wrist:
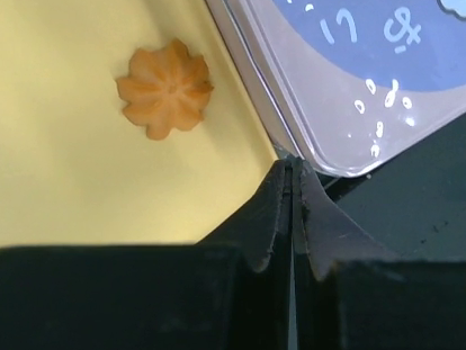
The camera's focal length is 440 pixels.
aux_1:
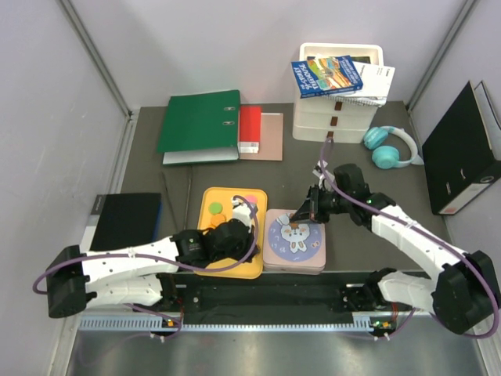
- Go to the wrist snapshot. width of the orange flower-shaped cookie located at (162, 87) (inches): 1.6
